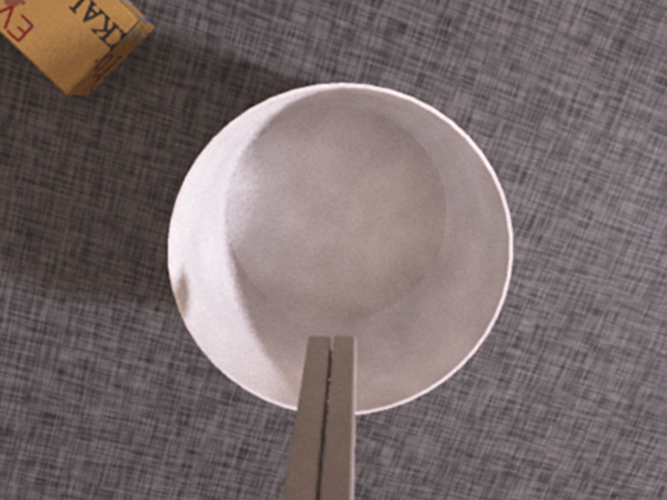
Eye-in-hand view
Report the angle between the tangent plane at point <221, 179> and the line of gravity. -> 11 degrees
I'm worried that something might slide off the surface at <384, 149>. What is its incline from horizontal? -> 0 degrees
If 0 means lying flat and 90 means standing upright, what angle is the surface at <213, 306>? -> 87 degrees
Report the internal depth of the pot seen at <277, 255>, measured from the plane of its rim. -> 6.6 cm
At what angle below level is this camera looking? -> 75 degrees
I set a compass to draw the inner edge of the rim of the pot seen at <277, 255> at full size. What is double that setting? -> 10.9 cm
